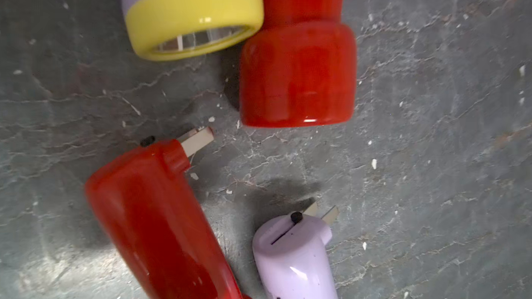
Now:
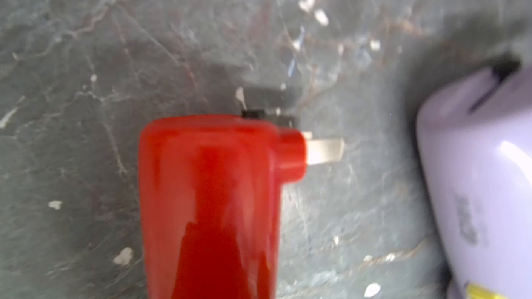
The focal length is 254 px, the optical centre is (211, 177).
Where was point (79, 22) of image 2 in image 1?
[31, 171]
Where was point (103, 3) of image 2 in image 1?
[49, 162]
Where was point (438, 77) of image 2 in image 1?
[271, 211]
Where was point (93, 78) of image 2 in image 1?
[35, 203]
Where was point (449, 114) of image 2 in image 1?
[264, 242]
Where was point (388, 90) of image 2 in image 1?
[239, 217]
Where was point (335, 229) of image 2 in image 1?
out of view
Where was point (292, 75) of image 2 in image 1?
hidden
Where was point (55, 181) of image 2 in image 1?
out of view
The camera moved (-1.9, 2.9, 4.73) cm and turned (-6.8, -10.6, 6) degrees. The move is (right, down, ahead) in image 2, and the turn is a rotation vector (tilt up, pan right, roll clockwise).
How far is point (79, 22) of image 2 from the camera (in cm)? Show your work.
Match in image 1: (31, 171)
Lens distortion: small, but non-square pixels can throw off triangulation
Depth by eye: about 6.5 cm
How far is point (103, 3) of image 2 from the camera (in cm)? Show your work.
Match in image 1: (49, 162)
Lens distortion: small, but non-square pixels can throw off triangulation
Depth by eye: about 6.4 cm
